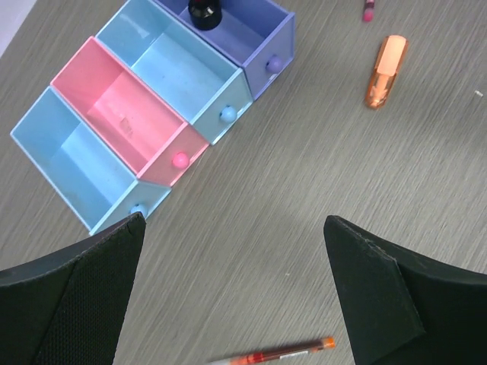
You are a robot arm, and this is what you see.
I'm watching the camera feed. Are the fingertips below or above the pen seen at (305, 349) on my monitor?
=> above
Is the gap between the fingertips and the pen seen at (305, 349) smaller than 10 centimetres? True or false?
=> false
